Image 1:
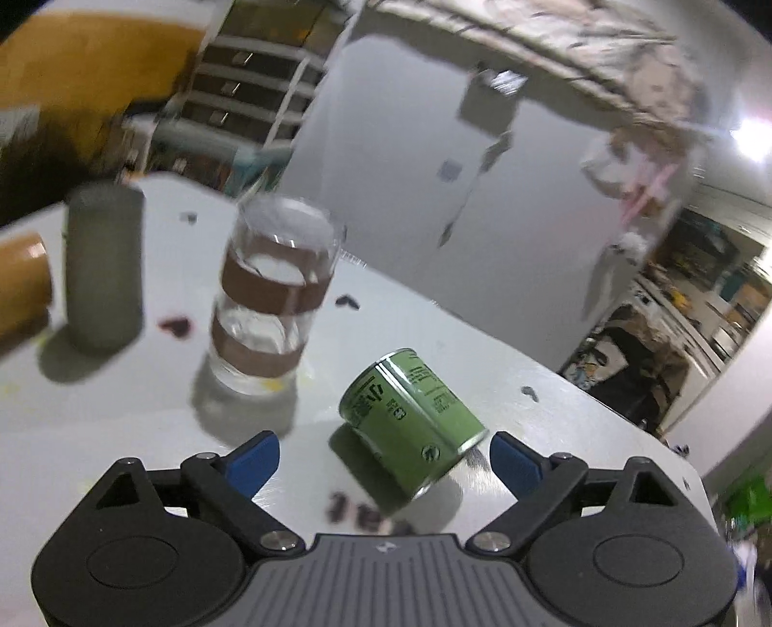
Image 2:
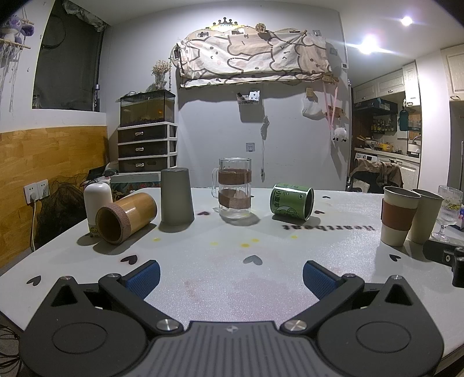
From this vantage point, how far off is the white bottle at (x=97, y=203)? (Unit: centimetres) Approximately 36.0 cm.
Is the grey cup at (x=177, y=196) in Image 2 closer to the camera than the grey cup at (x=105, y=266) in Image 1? No.
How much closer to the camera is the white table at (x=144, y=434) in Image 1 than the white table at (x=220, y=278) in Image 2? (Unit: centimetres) 8.0 cm.
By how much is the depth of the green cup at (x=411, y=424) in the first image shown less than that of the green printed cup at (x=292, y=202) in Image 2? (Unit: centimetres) 22.7 cm.
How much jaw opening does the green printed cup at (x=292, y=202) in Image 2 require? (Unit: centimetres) Approximately 6.9 cm.
